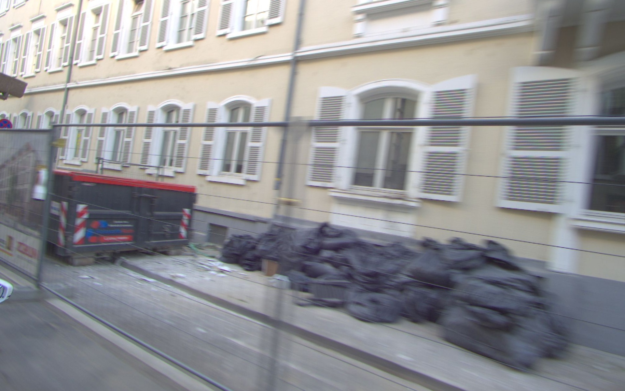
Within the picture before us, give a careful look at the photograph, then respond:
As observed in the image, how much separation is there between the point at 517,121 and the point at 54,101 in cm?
1836

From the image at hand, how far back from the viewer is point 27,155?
4195 millimetres

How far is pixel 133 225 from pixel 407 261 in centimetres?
517

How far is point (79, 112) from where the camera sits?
519 inches

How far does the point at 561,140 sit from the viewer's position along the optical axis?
4.99 meters

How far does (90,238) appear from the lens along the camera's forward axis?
5553 mm

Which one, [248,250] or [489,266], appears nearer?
[489,266]

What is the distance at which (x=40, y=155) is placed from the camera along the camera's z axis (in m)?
4.02

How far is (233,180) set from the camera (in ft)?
28.5

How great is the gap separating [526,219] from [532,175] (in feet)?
2.24

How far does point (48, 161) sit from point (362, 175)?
522 centimetres

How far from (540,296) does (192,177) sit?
27.7ft

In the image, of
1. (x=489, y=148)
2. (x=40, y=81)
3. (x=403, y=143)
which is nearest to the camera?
(x=489, y=148)

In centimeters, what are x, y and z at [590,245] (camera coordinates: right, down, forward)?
(414, 59, 481)

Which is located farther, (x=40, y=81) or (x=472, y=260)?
(x=40, y=81)

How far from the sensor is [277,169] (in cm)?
774

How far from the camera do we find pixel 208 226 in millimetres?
8753

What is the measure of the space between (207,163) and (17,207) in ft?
16.1

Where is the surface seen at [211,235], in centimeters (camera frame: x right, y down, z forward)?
(-282, 84, 888)

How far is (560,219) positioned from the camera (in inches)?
195

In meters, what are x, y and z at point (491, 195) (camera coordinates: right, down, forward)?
(3.02, -0.14, 5.46)

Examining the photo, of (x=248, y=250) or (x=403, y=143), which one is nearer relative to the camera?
(x=403, y=143)

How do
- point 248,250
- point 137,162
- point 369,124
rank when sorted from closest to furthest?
1. point 369,124
2. point 248,250
3. point 137,162
